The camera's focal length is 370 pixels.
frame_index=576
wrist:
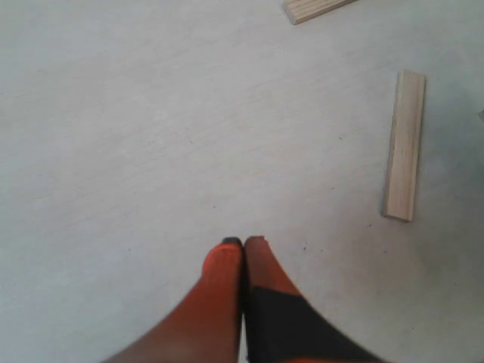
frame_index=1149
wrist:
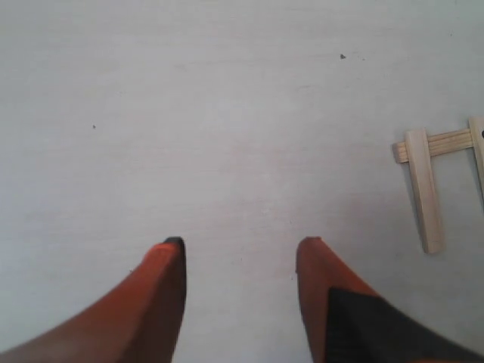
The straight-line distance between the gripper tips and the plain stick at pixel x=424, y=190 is 26.4cm.
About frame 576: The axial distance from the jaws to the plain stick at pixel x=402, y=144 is 13.3cm.
